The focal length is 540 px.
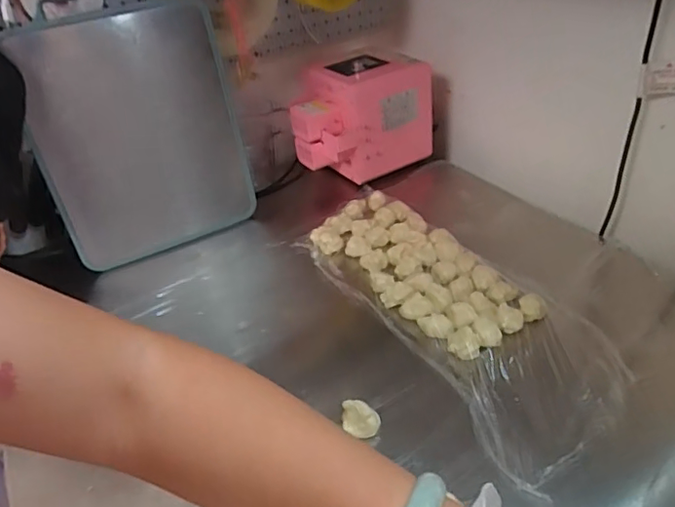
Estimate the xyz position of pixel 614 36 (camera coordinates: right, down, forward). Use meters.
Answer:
(0.448, -0.351, 0.881)

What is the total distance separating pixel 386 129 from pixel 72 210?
0.520 meters

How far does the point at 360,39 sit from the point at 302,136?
0.259 meters

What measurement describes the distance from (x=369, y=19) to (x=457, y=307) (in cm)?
64.0

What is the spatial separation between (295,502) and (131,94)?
2.256ft

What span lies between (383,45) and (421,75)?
6.34 inches

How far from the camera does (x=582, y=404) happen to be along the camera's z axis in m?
0.554

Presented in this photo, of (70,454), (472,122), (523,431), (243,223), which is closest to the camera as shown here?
(70,454)

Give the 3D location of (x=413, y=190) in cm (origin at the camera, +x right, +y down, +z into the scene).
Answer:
(13.4, -11.1, 95.9)

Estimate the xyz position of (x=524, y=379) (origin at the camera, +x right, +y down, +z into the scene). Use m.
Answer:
(0.205, 0.138, 0.595)

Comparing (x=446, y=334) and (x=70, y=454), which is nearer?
(x=70, y=454)

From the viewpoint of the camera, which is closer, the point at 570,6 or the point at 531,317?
the point at 531,317

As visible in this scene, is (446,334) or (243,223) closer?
(446,334)

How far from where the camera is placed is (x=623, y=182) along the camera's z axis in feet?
2.625

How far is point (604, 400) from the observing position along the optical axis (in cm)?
54.6

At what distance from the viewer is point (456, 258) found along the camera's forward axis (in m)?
0.751

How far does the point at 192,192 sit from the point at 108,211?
12.9 centimetres

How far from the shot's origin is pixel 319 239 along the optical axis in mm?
831

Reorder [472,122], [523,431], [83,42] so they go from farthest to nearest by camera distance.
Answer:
[472,122] > [83,42] > [523,431]

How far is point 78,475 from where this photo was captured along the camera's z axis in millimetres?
554

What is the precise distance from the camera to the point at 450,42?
3.288 ft

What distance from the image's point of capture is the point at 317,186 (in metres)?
1.021

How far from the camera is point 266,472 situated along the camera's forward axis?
0.256 meters
